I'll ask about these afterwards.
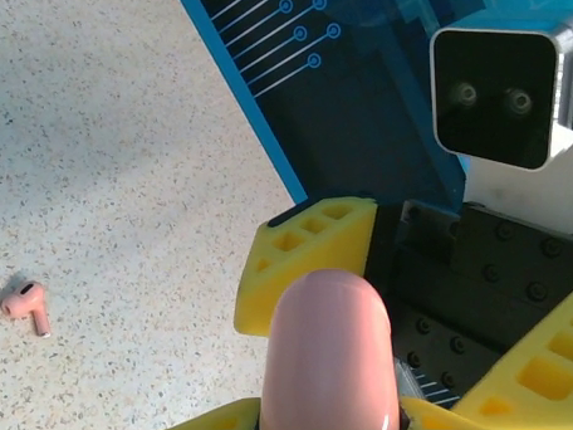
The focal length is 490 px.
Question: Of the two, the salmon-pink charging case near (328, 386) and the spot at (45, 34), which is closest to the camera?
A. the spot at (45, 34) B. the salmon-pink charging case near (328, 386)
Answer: B

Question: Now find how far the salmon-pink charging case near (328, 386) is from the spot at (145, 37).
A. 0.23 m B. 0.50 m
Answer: B

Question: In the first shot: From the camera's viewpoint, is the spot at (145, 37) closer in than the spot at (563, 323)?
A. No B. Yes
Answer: A

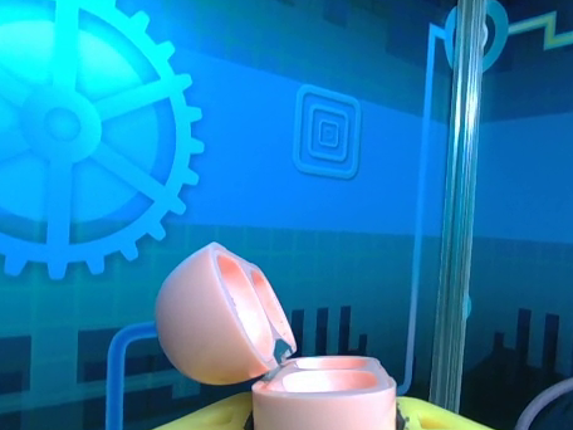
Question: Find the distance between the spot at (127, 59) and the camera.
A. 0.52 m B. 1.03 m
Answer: A

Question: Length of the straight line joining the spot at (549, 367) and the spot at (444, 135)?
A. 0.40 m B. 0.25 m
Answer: A

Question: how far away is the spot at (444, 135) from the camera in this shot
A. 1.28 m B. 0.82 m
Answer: B

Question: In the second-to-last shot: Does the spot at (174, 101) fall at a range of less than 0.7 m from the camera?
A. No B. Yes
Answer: B

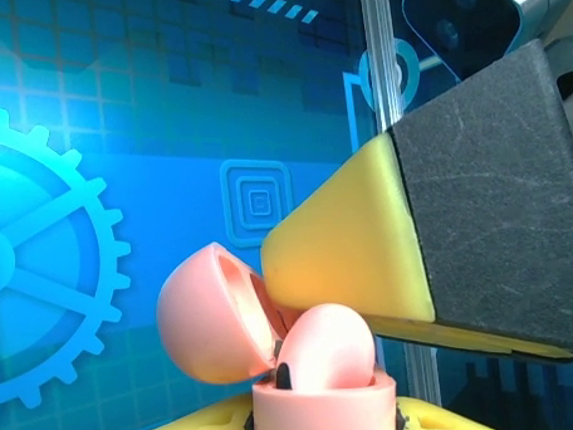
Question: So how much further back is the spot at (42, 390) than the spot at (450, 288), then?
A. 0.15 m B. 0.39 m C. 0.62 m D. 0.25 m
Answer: B

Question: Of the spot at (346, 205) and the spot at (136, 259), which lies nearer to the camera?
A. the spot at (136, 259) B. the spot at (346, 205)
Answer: B

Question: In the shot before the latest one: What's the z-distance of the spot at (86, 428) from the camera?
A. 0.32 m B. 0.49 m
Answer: B

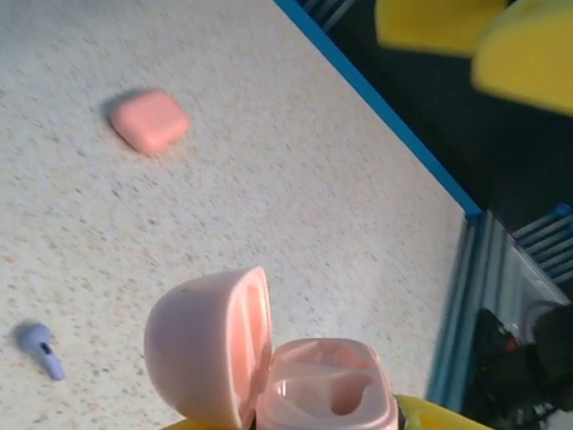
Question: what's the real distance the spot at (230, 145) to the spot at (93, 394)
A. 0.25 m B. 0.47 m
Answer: A

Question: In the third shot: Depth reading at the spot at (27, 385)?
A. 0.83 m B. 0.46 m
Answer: B

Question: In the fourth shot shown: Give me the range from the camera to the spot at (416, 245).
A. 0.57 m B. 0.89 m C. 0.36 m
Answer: A

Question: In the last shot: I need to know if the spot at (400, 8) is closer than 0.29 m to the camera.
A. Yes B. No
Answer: A

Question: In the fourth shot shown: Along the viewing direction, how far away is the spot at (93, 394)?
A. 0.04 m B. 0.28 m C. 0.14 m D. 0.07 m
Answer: B

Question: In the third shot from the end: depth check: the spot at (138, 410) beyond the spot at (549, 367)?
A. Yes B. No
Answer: B

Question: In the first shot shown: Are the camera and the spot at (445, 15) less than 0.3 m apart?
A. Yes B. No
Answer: B

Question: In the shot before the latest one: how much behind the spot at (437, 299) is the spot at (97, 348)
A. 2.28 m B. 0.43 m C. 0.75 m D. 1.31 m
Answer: B

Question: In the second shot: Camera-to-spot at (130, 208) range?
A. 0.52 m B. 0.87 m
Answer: A

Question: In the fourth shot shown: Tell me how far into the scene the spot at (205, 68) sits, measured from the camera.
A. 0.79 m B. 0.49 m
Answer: B

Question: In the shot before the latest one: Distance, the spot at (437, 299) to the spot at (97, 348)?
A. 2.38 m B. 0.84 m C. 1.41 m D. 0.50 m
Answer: D

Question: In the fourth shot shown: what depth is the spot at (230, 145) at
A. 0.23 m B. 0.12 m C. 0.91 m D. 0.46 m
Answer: D

